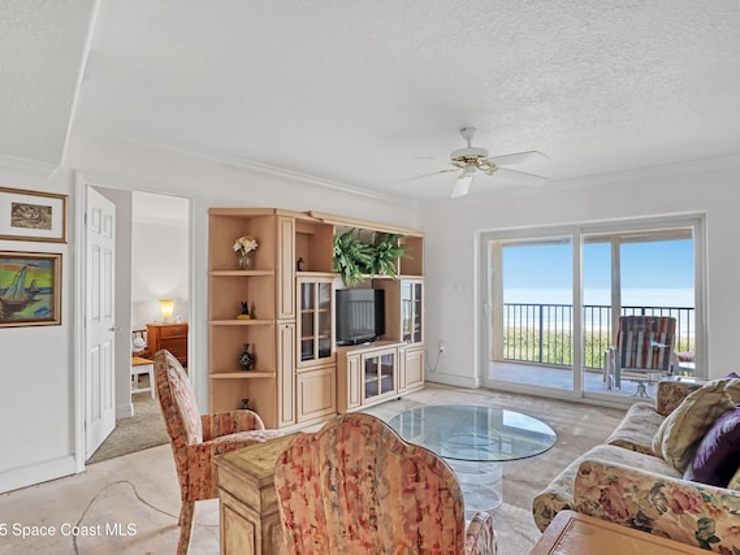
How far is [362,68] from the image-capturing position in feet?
7.54

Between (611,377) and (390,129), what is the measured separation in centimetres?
367

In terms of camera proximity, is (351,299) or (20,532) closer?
(20,532)

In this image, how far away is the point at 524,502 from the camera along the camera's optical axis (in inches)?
105

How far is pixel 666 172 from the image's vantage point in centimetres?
424

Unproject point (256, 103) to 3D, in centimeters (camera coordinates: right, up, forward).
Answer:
(-72, 111, 276)

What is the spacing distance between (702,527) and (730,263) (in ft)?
11.9

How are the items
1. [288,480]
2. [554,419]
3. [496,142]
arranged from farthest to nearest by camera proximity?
[554,419]
[496,142]
[288,480]

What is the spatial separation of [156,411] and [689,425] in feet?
15.5

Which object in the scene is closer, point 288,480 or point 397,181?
point 288,480

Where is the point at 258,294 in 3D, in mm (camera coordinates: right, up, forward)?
(-1031, -156, 4015)

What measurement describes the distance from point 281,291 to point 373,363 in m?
1.44

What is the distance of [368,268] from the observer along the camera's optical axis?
16.2 feet

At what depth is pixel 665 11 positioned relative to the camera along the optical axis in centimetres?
180

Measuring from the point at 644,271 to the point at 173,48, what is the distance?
4729 millimetres

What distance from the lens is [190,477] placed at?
2128mm

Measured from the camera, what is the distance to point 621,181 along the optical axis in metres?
4.51

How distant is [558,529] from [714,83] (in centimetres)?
260

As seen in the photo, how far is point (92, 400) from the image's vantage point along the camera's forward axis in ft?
11.6

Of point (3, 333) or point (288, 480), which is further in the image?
point (3, 333)

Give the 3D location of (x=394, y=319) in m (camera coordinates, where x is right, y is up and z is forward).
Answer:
(0.31, -0.51, 5.30)

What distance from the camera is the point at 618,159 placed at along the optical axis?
398 cm

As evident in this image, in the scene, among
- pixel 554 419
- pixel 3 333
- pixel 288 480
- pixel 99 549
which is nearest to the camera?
pixel 288 480
